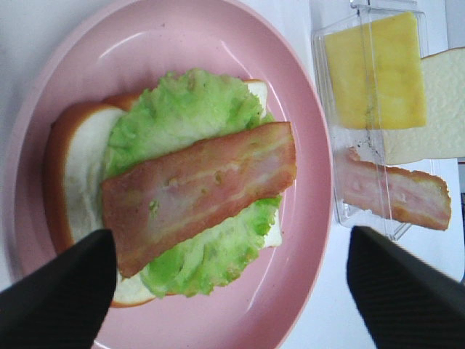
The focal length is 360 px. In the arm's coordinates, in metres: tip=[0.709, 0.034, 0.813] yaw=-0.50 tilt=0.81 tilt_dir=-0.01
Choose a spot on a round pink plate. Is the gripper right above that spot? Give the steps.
Round pink plate: at (118, 52)
Spot straight below the gripper: (153, 229)
Offset right in the image ≈ -0.005 m
Offset up in the image ≈ 0.079 m
Image right, in the arm's axes = (cos(yaw), sin(yaw)) = (cos(-0.50), sin(-0.50)) = (0.878, -0.479)
Image up, in the arm's axes = (-sin(yaw), cos(yaw)) = (0.479, 0.878)
Move = offset right · image right + offset up · image up = -0.005 · (0.878, -0.479) + 0.079 · (0.479, 0.878) = (0.033, 0.072) m
New position = tip + move = (0.709, 0.034) + (0.033, 0.072) = (0.742, 0.106) m
Length of the move = √(0.033² + 0.072²) = 0.079 m
Lined up (within 0.02 m)? 0.079 ≥ 0.02, so no
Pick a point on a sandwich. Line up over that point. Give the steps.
Sandwich: at (200, 114)
Spot straight below the gripper: (153, 229)
Offset right in the image ≈ 0.030 m
Offset up in the image ≈ 0.053 m
Image right, in the arm's axes = (cos(yaw), sin(yaw)) = (cos(-0.50), sin(-0.50)) = (0.878, -0.479)
Image up, in the arm's axes = (-sin(yaw), cos(yaw)) = (0.479, 0.878)
Move = offset right · image right + offset up · image up = 0.030 · (0.878, -0.479) + 0.053 · (0.479, 0.878) = (0.052, 0.032) m
New position = tip + move = (0.709, 0.034) + (0.052, 0.032) = (0.761, 0.066) m
Length of the move = √(0.052² + 0.032²) = 0.061 m
Lined up to begin with (within 0.02 m)? 0.061 ≥ 0.02, so no
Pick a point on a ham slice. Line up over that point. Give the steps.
Ham slice: at (175, 195)
Spot straight below the gripper: (153, 229)
Offset right in the image ≈ 0.011 m
Offset up in the image ≈ 0.014 m
Image right, in the arm's axes = (cos(yaw), sin(yaw)) = (cos(-0.50), sin(-0.50)) = (0.878, -0.479)
Image up, in the arm's axes = (-sin(yaw), cos(yaw)) = (0.479, 0.878)
Move = offset right · image right + offset up · image up = 0.011 · (0.878, -0.479) + 0.014 · (0.479, 0.878) = (0.016, 0.007) m
New position = tip + move = (0.709, 0.034) + (0.016, 0.007) = (0.725, 0.041) m
Length of the move = √(0.016² + 0.007²) = 0.017 m
Lined up to begin with (within 0.02 m)? 0.017 < 0.02, so yes
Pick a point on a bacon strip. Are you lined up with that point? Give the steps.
Bacon strip: at (418, 195)
Spot straight below the gripper: (153, 229)
Offset right in the image ≈ 0.201 m
Offset up in the image ≈ 0.004 m
Image right, in the arm's axes = (cos(yaw), sin(yaw)) = (cos(-0.50), sin(-0.50)) = (0.878, -0.479)
Image up, in the arm's axes = (-sin(yaw), cos(yaw)) = (0.479, 0.878)
Move = offset right · image right + offset up · image up = 0.201 · (0.878, -0.479) + 0.004 · (0.479, 0.878) = (0.178, -0.093) m
New position = tip + move = (0.709, 0.034) + (0.178, -0.093) = (0.887, -0.059) m
Length of the move = √(0.178² + (-0.093)²) = 0.201 m
Lined up (within 0.02 m)? 0.201 ≥ 0.02, so no
